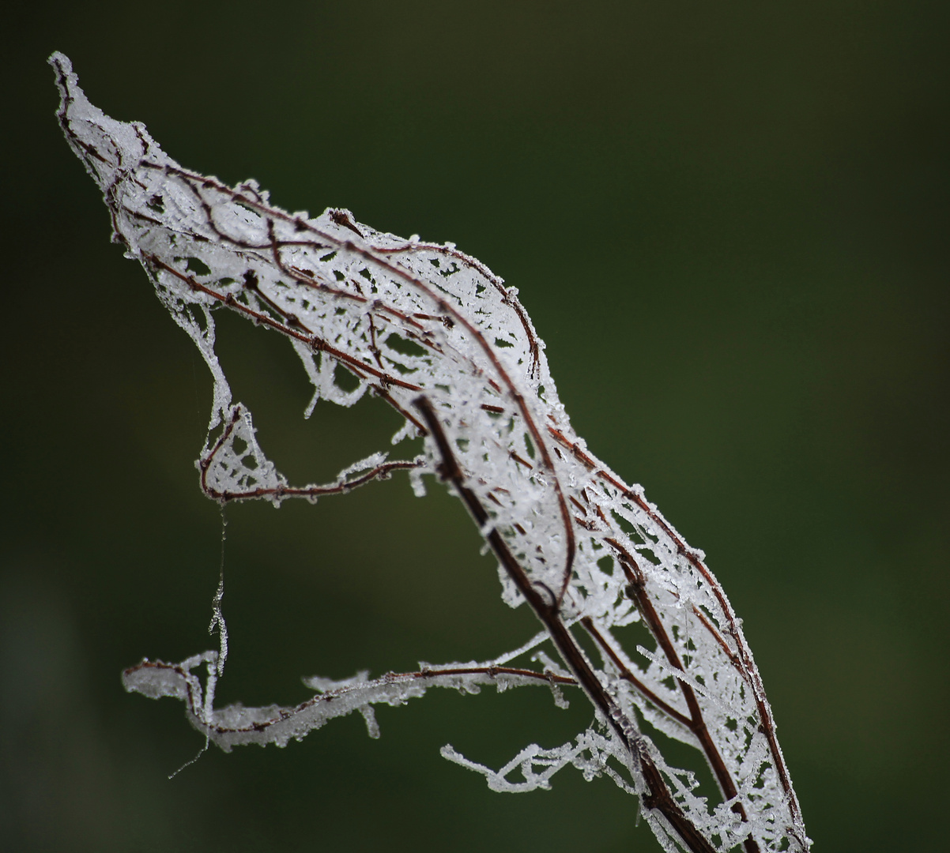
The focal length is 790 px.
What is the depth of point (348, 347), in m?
0.072
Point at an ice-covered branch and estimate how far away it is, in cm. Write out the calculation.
Location: (324, 701)
Edges: (130, 689), (574, 682)
Size in the image = sqrt((574 - 130)**2 + (689 - 682)**2) = 444 px
Actual size ~ 4.6 cm
Distance from the camera = focal length * actual size / size in the image = 790 * 4.6 / 444 = 8.2 cm
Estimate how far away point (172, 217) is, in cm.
7.0
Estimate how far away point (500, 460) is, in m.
0.065
